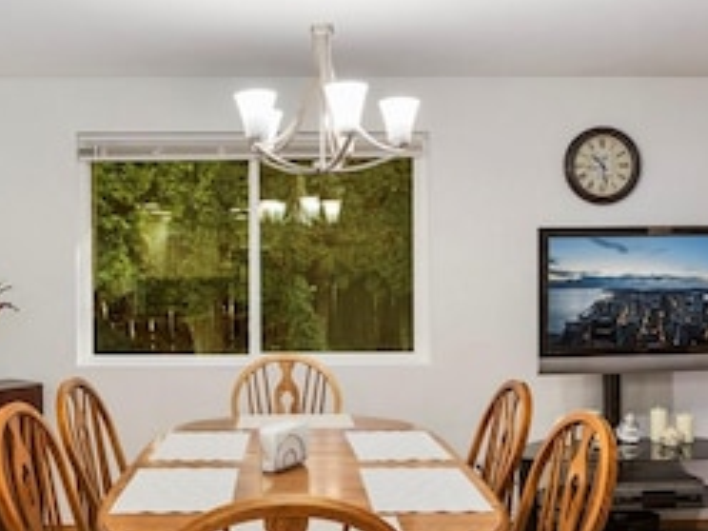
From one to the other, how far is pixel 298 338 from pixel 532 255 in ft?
4.09

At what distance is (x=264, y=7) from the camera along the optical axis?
141 inches

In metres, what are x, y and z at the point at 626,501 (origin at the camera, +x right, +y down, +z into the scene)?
(1.18, 1.03, 4.41)

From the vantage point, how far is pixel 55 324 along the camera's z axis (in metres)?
4.78

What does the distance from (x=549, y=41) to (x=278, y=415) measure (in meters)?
1.93

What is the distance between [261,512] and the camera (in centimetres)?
166

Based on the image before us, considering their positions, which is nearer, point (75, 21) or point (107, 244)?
point (75, 21)

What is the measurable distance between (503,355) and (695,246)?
103 cm

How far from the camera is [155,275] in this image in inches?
197

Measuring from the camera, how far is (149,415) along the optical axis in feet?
15.9

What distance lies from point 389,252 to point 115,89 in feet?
5.26

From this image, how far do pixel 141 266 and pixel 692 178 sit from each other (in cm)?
282

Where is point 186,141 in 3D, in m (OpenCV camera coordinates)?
(-0.84, -0.62, 4.88)

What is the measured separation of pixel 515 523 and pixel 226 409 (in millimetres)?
2615

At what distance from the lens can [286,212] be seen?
507 cm

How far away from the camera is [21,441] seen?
7.97ft

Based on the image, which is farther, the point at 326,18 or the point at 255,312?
the point at 255,312

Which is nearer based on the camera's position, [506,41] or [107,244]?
[506,41]

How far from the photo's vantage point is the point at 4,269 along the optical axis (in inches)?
187

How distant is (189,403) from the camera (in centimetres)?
485

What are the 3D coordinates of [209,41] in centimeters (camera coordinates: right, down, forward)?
(-60, -93, 407)
